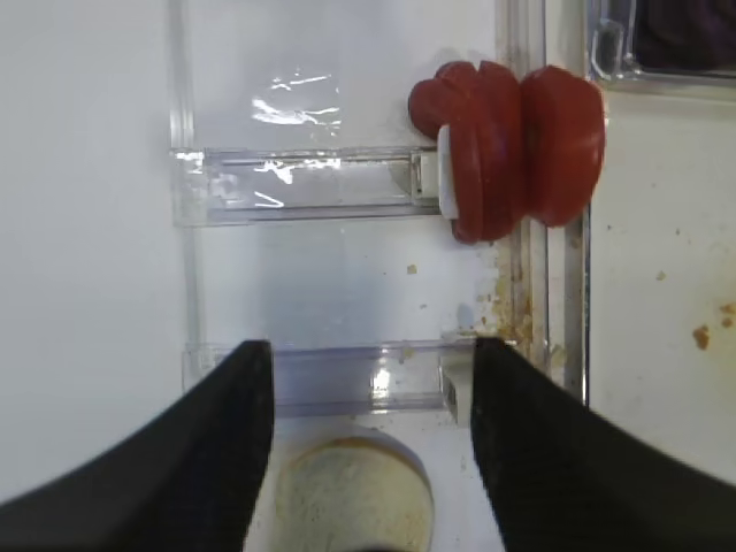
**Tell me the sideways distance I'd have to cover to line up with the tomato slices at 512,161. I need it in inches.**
2.4 inches right

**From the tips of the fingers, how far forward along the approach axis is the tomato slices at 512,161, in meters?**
Approx. 0.129 meters

